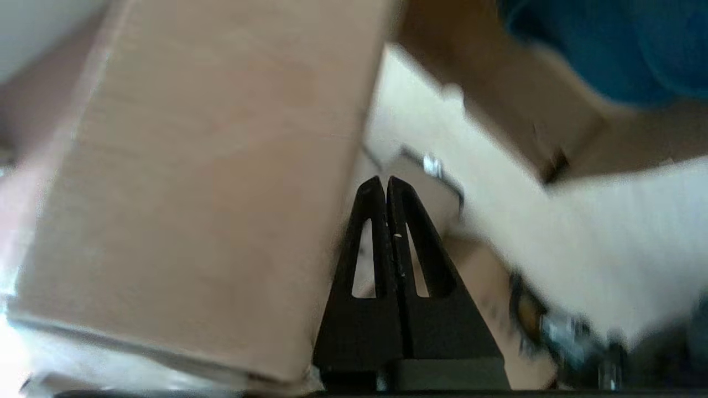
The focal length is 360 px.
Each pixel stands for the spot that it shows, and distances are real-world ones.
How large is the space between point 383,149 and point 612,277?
0.565m

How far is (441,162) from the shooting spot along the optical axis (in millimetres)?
777

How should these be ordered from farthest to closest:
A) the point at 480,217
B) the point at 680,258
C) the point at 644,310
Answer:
the point at 480,217 → the point at 644,310 → the point at 680,258

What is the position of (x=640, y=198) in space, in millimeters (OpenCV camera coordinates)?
(330, -2, 410)

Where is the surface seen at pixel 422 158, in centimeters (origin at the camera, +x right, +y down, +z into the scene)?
(15.4, -9.8, 83.1)

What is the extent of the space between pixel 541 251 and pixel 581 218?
0.703 ft

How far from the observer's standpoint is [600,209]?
0.481 m

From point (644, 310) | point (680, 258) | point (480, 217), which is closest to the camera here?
point (680, 258)

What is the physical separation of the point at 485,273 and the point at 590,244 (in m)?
0.427

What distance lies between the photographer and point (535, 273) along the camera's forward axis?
837 mm

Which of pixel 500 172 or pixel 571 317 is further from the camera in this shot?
pixel 571 317

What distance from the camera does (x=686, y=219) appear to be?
38.4cm

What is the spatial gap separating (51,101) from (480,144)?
1075mm

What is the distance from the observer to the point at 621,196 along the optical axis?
0.431 meters

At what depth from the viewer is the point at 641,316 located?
0.622 metres

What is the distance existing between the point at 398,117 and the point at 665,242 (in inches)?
19.30

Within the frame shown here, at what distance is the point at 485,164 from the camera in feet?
2.084

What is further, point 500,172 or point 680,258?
point 500,172

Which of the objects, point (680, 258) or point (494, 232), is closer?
point (680, 258)

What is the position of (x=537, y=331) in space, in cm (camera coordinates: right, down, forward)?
(49.7, 35.9, 96.8)

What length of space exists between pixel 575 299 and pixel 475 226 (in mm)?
266

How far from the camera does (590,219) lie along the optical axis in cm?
51.6

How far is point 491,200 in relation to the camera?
725mm
